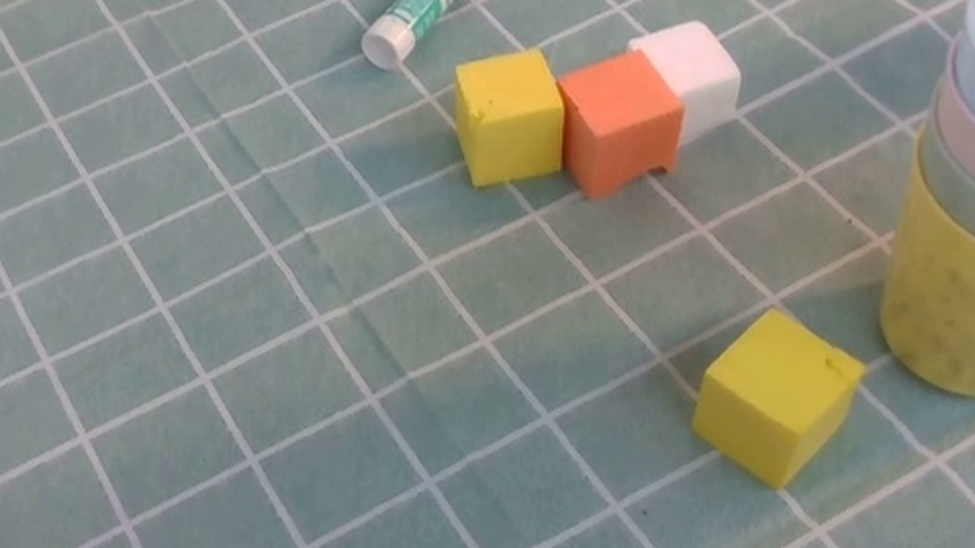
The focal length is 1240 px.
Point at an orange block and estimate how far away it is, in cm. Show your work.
Pixel: (622, 111)
Opposite edges: (565, 142), (679, 99)
Span in the image = √((679 − 565)² + (142 − 99)²) = 122 px
True span ≈ 4.4 cm
Depth = focal length × true span / span in the image = 1240 × 4.4 / 122 = 44.7 cm
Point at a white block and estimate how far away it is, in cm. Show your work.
Pixel: (685, 54)
Opposite edges: (667, 29), (720, 124)
Span in the image = √((720 − 667)² + (124 − 29)²) = 109 px
True span ≈ 4.2 cm
Depth = focal length × true span / span in the image = 1240 × 4.2 / 109 = 47.8 cm
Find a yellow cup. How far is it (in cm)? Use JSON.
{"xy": [941, 293], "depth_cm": 38.0}
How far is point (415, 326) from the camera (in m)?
0.453
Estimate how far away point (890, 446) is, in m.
0.407
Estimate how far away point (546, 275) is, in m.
0.461
